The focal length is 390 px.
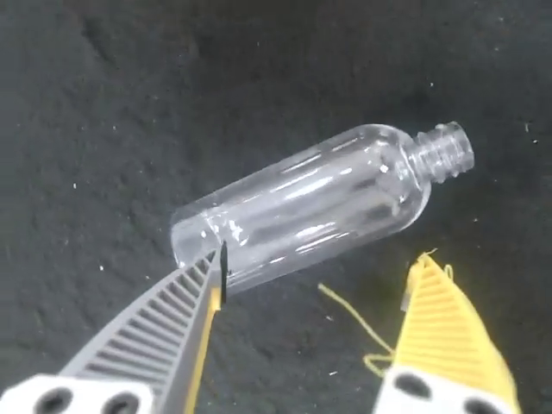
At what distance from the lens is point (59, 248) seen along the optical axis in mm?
215

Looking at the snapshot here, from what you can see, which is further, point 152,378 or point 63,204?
point 63,204

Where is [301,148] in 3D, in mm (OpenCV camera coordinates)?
(16, -23, 174)

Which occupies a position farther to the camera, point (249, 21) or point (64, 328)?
point (64, 328)

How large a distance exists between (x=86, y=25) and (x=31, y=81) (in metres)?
0.041

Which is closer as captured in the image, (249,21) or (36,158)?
(249,21)

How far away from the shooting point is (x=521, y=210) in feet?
0.521

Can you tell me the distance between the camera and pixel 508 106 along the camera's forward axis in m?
0.149

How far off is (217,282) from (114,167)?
10.7 cm

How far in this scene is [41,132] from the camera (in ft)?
0.652

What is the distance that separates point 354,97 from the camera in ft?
0.540

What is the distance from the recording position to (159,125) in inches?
7.28

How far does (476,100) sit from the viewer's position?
0.499ft

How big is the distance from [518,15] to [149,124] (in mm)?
157

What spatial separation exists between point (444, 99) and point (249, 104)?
8.0 cm

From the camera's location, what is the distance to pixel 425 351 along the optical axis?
86mm

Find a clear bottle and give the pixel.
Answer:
[302,208]

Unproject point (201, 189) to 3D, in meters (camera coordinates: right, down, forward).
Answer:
(-0.031, -0.006, 0.187)
